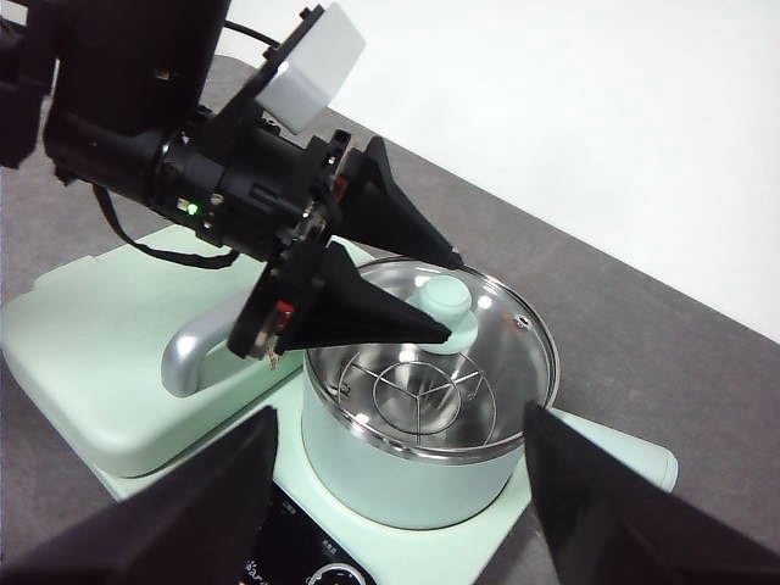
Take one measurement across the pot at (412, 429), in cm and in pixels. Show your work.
Actual size ≈ 17.4 cm
Opposite edges: (350, 506), (494, 279)
Size in the image = sqrt((494 - 350)^2 + (506 - 279)^2) = 269 px
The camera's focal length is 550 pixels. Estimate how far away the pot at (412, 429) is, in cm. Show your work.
Distance from the camera = focal length * actual size / size in the image = 550 * 17.4 / 269 = 35.6 cm
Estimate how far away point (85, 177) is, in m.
0.243
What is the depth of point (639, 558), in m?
0.073
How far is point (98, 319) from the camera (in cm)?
38.3
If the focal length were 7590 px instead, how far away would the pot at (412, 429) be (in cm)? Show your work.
Distance from the camera = focal length * actual size / size in the image = 7590 * 17.4 / 269 = 491.0 cm
